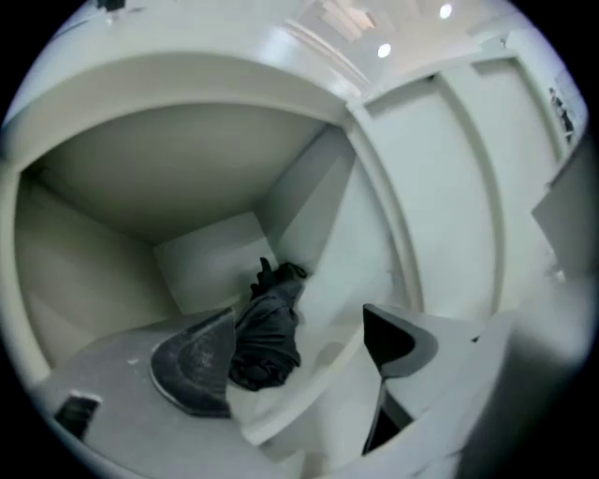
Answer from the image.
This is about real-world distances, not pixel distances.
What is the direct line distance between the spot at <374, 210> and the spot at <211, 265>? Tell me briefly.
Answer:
Around 40.3 cm, point to point.
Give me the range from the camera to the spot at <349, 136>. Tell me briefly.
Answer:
Around 12.0 cm.
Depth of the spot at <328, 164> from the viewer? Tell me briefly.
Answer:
I'd estimate 19.0 cm.
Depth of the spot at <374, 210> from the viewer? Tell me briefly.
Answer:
That's 16.6 cm.
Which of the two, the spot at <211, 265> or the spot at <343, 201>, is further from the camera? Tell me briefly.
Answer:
The spot at <211, 265> is the farther one.
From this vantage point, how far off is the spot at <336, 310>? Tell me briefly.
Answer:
Roughly 31.3 cm from the viewpoint.
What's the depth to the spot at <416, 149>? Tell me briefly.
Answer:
I'd say 9.5 cm.
